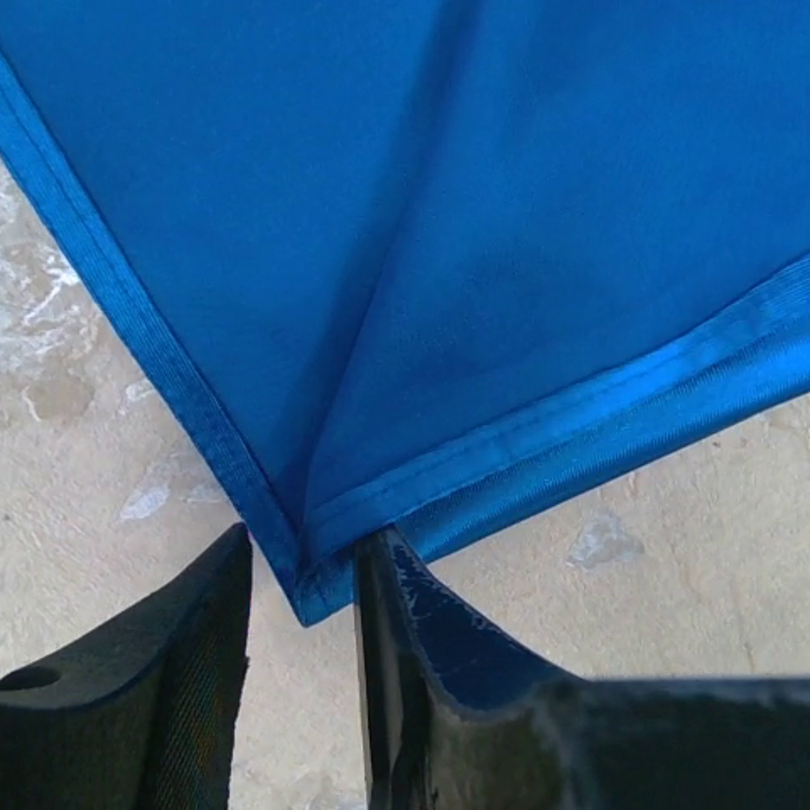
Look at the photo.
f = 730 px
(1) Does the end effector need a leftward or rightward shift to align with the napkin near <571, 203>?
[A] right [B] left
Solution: A
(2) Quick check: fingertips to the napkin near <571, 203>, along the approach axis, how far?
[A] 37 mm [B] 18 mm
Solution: A
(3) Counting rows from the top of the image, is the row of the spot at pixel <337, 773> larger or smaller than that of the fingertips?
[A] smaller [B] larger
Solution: B
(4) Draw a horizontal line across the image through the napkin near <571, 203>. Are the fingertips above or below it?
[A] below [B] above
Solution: A
